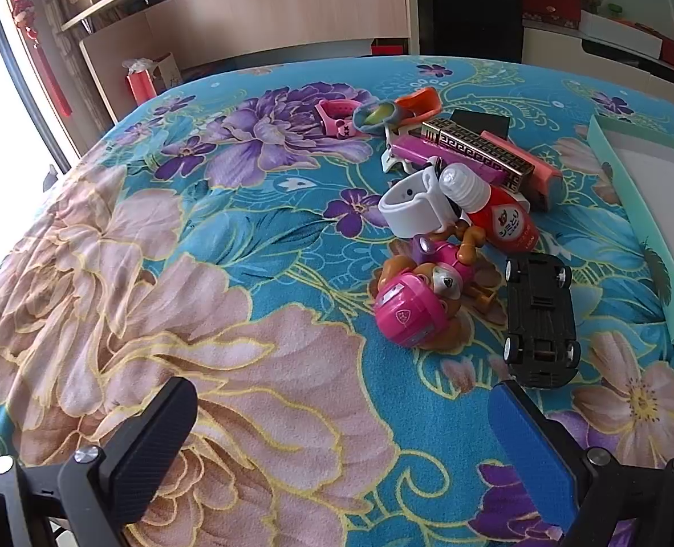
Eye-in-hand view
The spot at pixel [554, 252] lies at roughly 187 mm from the camera.
The camera sees the spot at pixel [608, 323] at a depth of 149 mm.
Along the camera's viewing axis, the spot at pixel [358, 69] is 404 mm out.
Going straight from the spot at pixel [608, 323] to the spot at pixel [554, 252] covers 58 mm.
